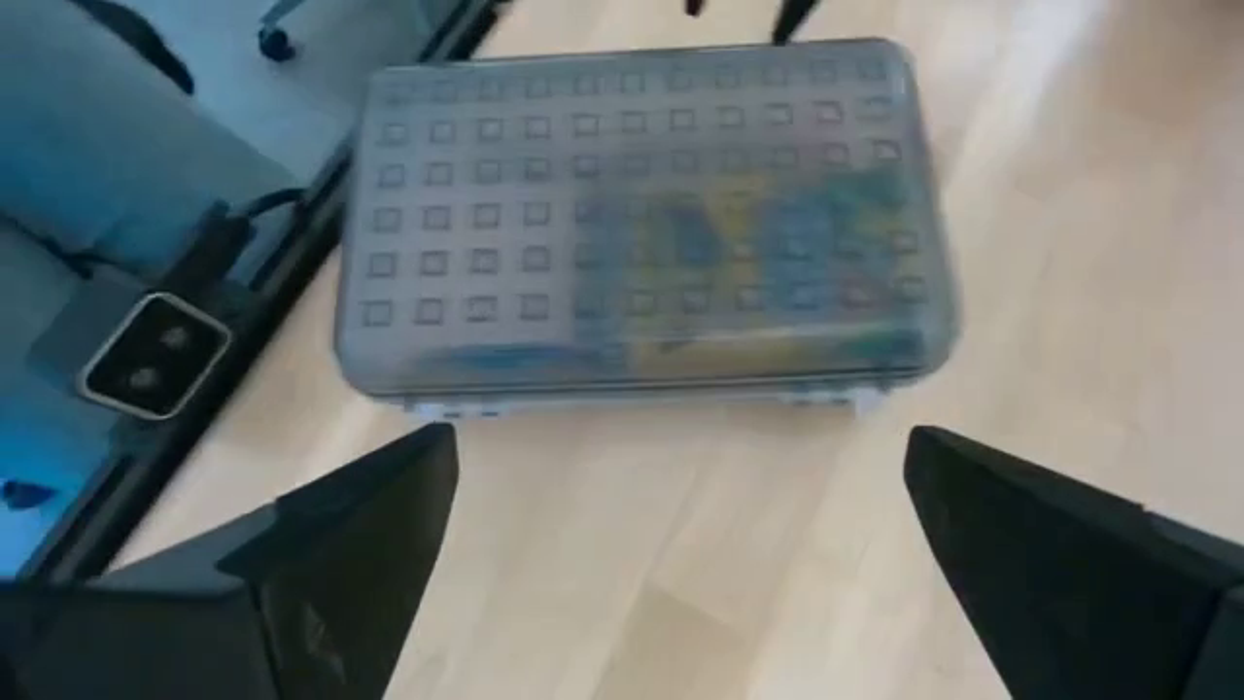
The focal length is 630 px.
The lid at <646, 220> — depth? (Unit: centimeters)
20.9 cm.
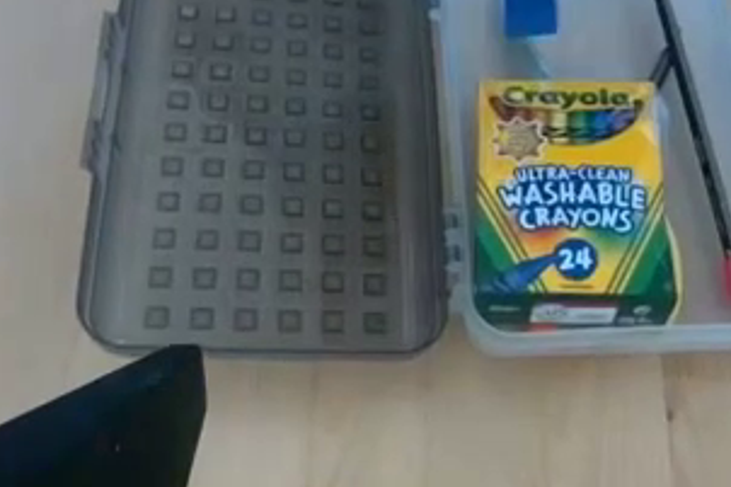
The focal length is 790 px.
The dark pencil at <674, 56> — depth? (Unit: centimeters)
37.2 cm.
